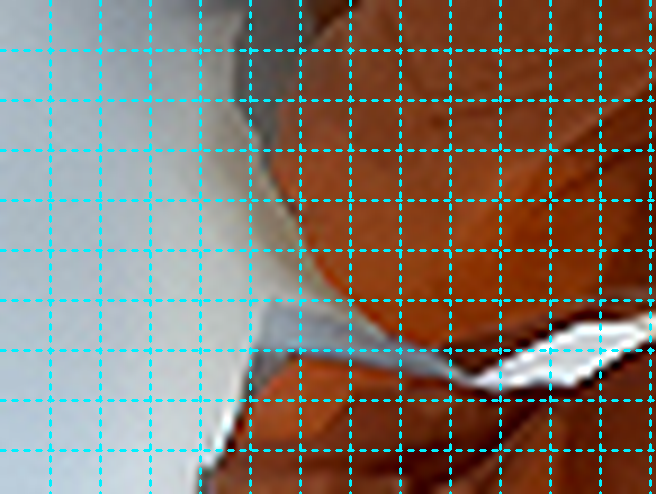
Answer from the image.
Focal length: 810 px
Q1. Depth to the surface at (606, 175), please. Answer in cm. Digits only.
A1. 30.1

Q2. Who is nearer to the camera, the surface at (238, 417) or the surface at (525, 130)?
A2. surface at (525, 130)

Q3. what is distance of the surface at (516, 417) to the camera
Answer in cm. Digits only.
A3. 34.3

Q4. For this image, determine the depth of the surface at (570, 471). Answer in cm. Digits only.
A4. 30.4

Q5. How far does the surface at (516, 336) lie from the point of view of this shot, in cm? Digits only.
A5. 37.3

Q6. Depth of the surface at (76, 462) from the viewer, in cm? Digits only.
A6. 29.0

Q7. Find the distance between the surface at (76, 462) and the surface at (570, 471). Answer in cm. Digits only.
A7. 18.2

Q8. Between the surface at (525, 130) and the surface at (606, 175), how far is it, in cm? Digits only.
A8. 6.9

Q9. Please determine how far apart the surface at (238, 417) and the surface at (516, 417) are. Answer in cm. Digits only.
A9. 11.8

